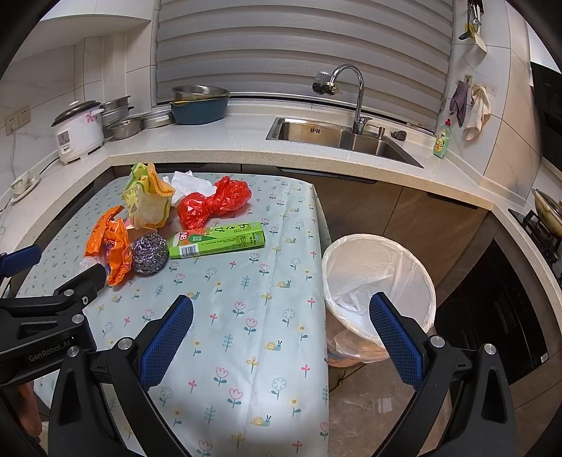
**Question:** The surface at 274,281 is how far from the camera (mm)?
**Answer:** 322 mm from the camera.

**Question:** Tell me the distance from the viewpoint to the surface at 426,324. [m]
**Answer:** 0.294 m, roughly.

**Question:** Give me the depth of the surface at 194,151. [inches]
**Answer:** 22.0 in, roughly.

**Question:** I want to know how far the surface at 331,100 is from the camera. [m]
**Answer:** Maybe 0.955 m.

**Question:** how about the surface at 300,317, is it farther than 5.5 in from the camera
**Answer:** yes

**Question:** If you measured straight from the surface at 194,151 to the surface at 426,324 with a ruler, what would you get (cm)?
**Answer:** roughly 69.2 cm

